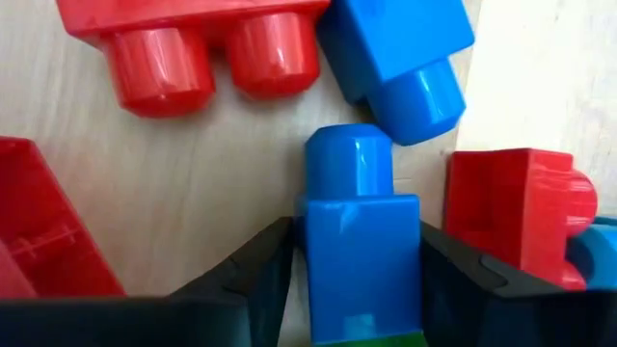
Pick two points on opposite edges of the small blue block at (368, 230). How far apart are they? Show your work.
True size ≈ 3.0 cm
Opposite edges: (305, 236), (418, 227)
Size in the image = √((418 - 305)² + (236 - 227)²) = 113 px
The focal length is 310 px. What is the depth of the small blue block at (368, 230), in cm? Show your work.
Distance = focal length · true size / size in the image = 310 · 3.0 / 113 = 8.2 cm
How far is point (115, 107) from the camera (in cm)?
9.7
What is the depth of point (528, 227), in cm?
9.0
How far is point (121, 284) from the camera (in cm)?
10.0
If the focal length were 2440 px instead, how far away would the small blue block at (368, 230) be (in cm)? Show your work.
Distance = focal length · true size / size in the image = 2440 · 3.0 / 113 = 64.8 cm
